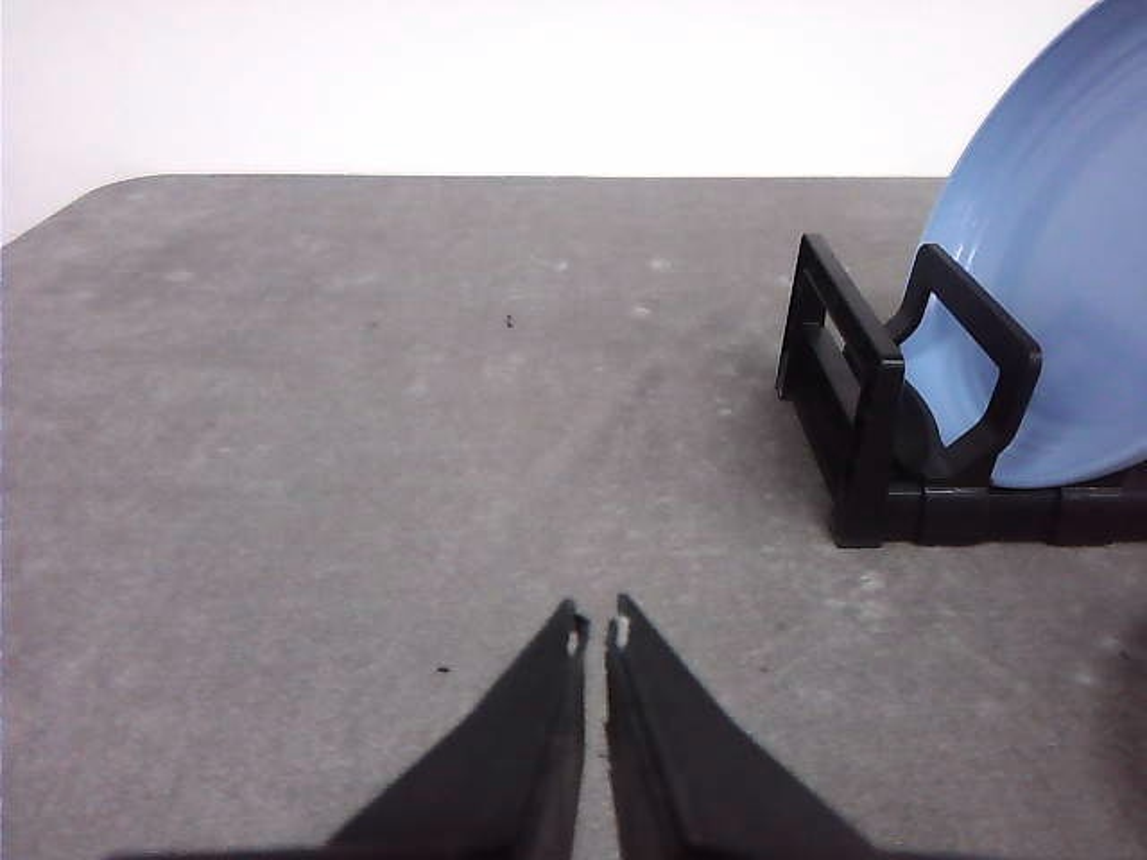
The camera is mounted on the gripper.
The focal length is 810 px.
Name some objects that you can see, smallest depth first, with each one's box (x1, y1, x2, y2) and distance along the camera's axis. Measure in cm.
- black dish rack: [776, 235, 1147, 546]; 29.2 cm
- blue plate: [903, 0, 1147, 487]; 35.5 cm

